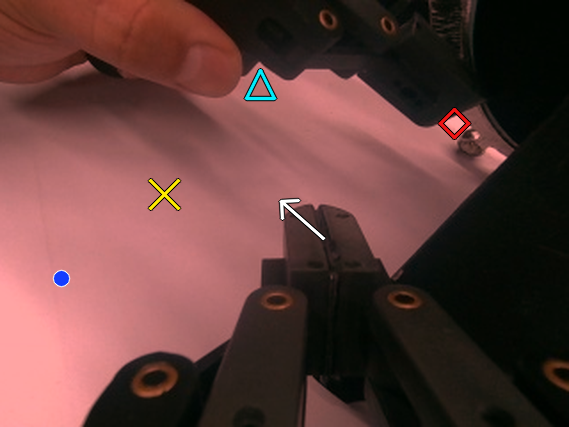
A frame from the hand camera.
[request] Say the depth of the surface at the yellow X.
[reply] Around 0.143 metres.
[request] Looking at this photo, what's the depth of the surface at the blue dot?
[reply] 0.121 metres.
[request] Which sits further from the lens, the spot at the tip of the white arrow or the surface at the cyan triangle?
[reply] The more distant is the surface at the cyan triangle.
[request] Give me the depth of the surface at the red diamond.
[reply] Roughly 0.180 metres from the viewpoint.
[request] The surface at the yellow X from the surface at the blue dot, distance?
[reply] approx 0.044 metres
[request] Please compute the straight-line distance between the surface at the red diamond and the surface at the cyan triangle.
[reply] Estimated: 0.093 metres.
